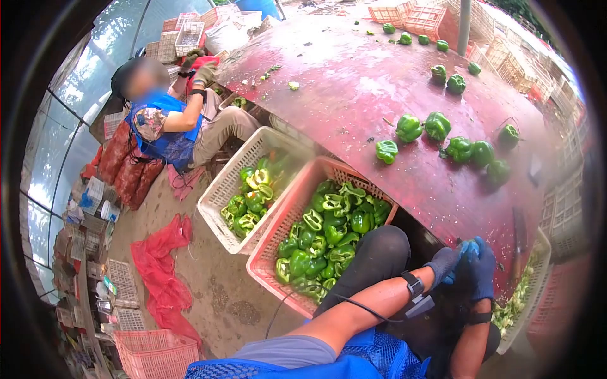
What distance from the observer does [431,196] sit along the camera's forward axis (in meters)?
0.47

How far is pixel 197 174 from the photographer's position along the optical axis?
1338mm

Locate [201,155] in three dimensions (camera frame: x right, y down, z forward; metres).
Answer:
(-0.519, -0.197, 0.911)

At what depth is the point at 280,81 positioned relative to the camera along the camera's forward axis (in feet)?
2.93

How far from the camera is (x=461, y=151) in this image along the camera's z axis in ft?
1.41

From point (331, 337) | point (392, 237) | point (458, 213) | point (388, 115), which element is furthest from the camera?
point (388, 115)

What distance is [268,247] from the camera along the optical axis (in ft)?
2.27

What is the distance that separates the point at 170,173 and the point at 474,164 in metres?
2.11

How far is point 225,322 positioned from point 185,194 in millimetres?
956

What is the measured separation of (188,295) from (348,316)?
107.4cm

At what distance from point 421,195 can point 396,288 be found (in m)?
0.29

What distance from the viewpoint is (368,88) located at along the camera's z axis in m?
0.70

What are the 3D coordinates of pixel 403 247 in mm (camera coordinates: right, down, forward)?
(207, 109, 342)

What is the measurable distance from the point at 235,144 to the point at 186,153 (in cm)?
50.5

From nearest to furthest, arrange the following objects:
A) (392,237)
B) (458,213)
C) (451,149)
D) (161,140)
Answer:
(392,237) → (458,213) → (451,149) → (161,140)

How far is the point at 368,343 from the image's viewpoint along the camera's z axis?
27.9 centimetres

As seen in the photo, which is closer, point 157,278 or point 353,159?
point 353,159

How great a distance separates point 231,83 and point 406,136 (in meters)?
1.10

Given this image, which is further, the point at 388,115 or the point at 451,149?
the point at 388,115

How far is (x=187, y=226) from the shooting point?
1114mm

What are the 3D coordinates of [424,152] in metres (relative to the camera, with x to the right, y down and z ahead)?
(0.401, -0.134, 0.527)

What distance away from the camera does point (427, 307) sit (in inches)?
11.02

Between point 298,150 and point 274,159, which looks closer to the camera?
point 298,150
